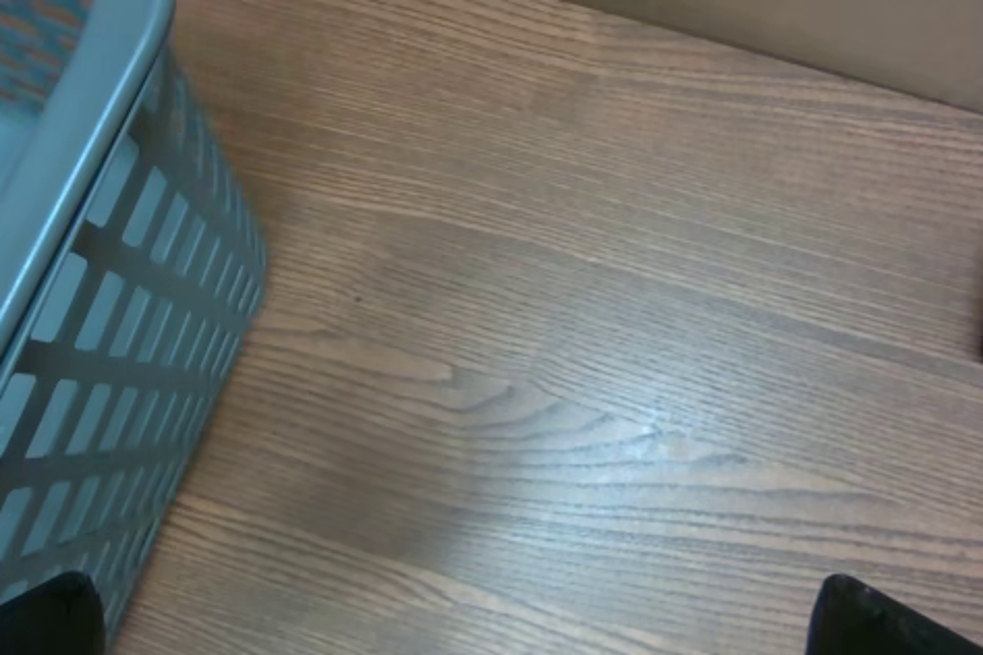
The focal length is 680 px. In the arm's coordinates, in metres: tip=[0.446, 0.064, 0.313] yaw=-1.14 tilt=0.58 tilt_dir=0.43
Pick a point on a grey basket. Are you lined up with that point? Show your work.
Grey basket: at (23, 255)
Where the gripper would land: (440, 493)
Offset right in the image ~ -0.095 m
Offset up in the image ~ 0.066 m
Image right, in the arm's axes = (cos(yaw), sin(yaw)) = (cos(-1.14), sin(-1.14)) = (0.418, -0.909)
Image up, in the arm's axes = (-sin(yaw), cos(yaw)) = (0.909, 0.418)
Move = offset right * image right + offset up * image up = -0.095 * (0.418, -0.909) + 0.066 * (0.909, 0.418) = (0.020, 0.114) m
Target = tip + move = (0.446, 0.064) + (0.020, 0.114) = (0.466, 0.178) m
Distance to move = sqrt(0.020**2 + 0.114**2) = 0.116 m
Lined up (within 0.02 m)? 0.116 >= 0.02, so no
